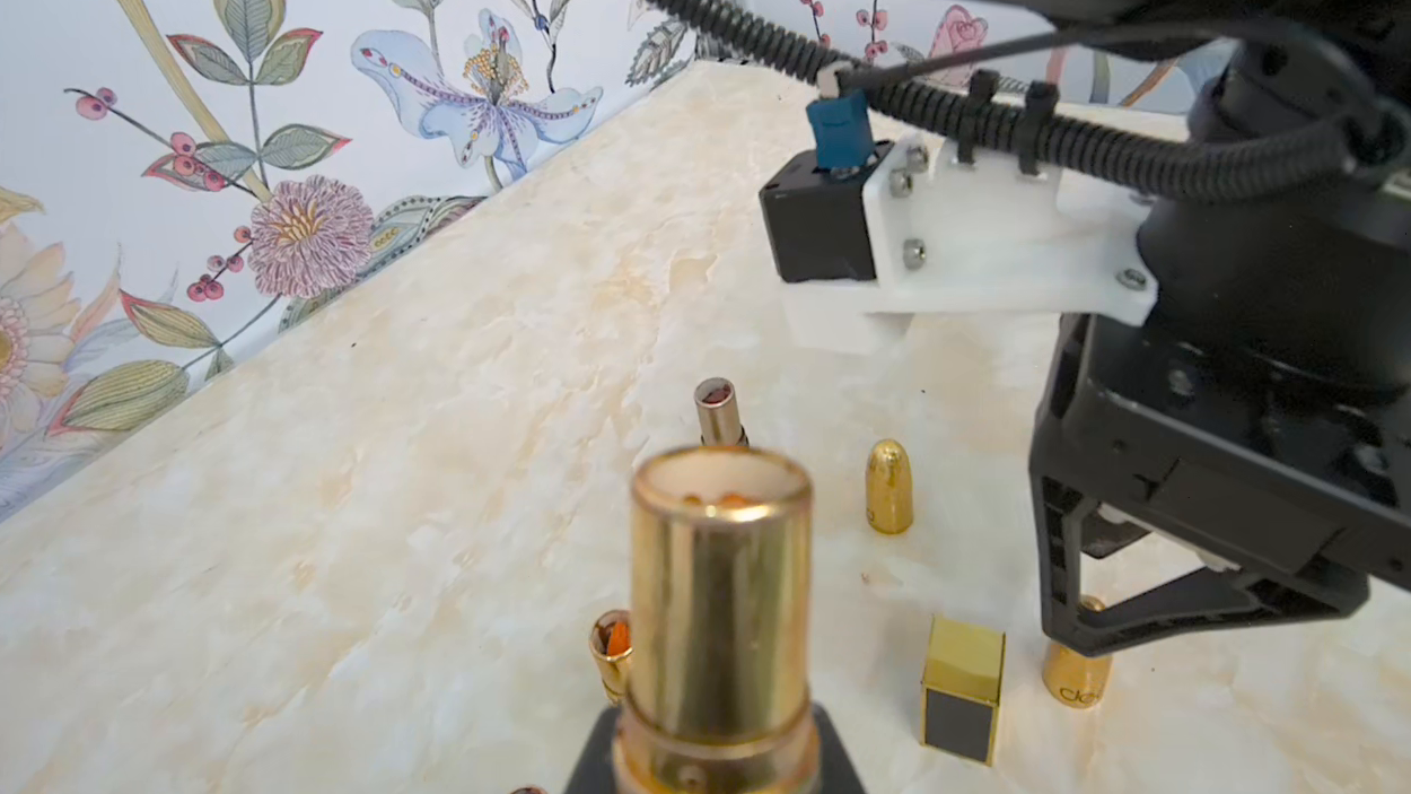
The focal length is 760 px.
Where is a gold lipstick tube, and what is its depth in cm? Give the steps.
Position in the image: (715, 749)
Endpoints: (618, 730), (815, 730)
Size in the image = 815 − 618 = 197 px
Real size ≈ 1.7 cm
Distance = focal length × real size / size in the image = 760 × 1.7 / 197 = 6.6 cm
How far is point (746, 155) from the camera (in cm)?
60.0
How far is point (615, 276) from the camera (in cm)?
50.0
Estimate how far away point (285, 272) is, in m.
0.536
